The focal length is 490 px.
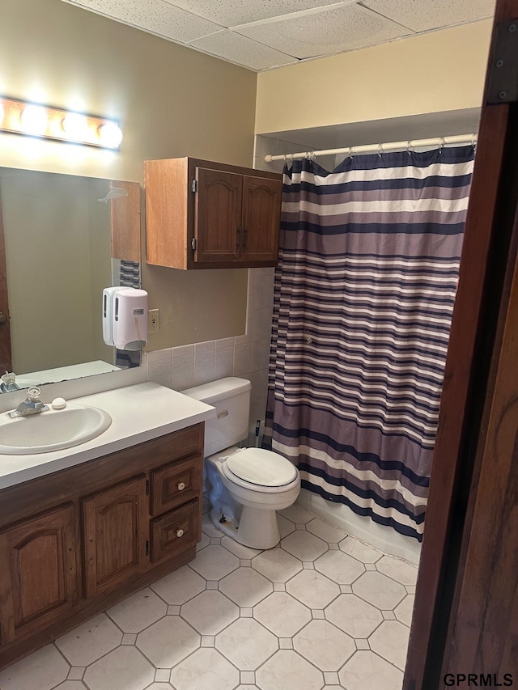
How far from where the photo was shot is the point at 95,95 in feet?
6.81

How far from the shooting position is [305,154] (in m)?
2.62

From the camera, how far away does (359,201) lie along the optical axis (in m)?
2.39

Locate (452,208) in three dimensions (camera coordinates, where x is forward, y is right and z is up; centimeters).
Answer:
(211, 84, 59)

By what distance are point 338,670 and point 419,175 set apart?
6.80 feet

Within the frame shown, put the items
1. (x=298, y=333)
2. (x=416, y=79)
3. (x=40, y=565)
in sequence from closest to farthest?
(x=40, y=565) < (x=416, y=79) < (x=298, y=333)

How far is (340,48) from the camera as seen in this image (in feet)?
7.38

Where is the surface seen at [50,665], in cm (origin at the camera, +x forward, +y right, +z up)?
(181, -78, -120)

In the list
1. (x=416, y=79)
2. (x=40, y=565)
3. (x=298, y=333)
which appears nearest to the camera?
(x=40, y=565)

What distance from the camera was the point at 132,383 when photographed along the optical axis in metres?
2.45

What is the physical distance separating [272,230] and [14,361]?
1.39 metres

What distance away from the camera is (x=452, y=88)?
200 cm

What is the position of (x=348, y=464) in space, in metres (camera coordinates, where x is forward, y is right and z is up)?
(2.65, 0.49, -0.65)

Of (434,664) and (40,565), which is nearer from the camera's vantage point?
(434,664)

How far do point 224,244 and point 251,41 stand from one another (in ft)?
3.04

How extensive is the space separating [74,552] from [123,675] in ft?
1.57

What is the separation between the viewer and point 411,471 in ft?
7.79

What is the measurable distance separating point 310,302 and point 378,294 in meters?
0.43

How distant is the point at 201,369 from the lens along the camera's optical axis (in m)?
2.76

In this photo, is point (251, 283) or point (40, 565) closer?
point (40, 565)

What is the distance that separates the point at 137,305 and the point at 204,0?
49.3 inches

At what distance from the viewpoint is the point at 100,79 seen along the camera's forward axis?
81.7 inches

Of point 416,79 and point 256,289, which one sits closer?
point 416,79
